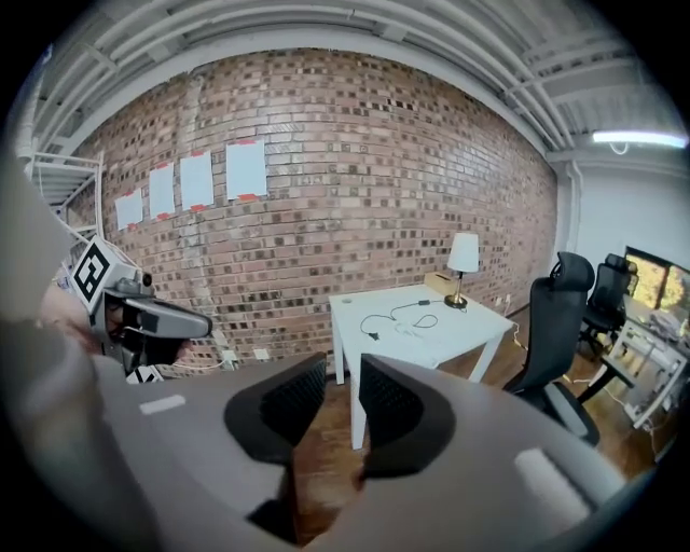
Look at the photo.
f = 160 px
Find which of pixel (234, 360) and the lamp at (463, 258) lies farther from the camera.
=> pixel (234, 360)
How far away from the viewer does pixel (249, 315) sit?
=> about 882 mm
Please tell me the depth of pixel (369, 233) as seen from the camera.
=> about 898 mm
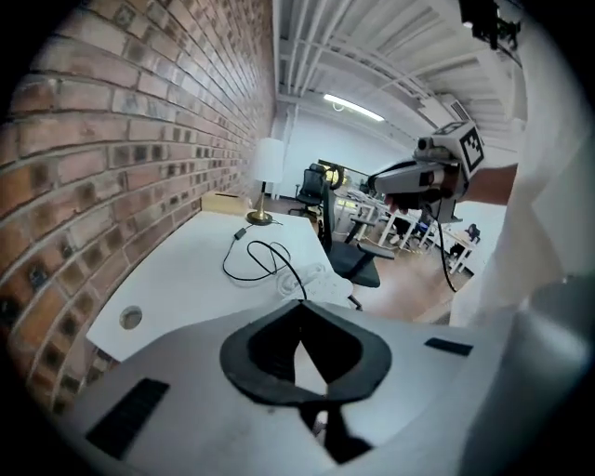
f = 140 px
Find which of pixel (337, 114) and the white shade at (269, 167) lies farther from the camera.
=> pixel (337, 114)
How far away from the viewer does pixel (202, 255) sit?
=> about 376 mm
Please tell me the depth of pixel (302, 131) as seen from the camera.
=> about 2983 mm
